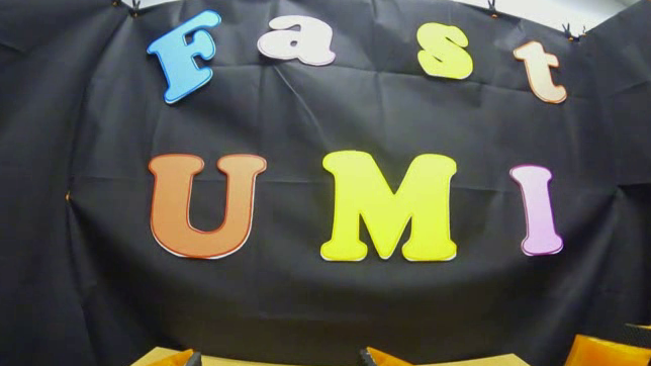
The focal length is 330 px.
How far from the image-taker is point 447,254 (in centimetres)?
79.7

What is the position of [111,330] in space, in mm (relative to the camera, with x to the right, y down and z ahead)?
(-664, 509, 748)

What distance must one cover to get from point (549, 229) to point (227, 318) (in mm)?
991

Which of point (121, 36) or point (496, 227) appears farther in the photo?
point (121, 36)

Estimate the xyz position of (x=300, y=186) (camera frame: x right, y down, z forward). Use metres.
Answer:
(-0.064, 0.010, 0.838)

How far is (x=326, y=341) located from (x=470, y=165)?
677mm

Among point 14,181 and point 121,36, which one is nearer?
point 14,181

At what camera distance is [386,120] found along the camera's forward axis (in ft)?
2.890

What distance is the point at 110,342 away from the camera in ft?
2.406

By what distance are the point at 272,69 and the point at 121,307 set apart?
0.951 m

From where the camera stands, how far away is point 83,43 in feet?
2.723

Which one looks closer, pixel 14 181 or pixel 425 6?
pixel 14 181

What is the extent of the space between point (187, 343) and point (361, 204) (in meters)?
0.681

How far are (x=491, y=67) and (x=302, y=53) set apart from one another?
609 millimetres

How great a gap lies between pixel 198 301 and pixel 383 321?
51.0 cm

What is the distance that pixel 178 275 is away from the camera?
785mm

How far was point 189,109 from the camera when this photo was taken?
35.12 inches

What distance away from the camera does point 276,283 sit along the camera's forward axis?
785mm

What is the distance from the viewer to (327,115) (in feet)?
2.899

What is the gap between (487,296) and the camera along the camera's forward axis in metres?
0.778

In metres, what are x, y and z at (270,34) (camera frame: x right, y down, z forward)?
(-0.162, -0.556, 0.950)
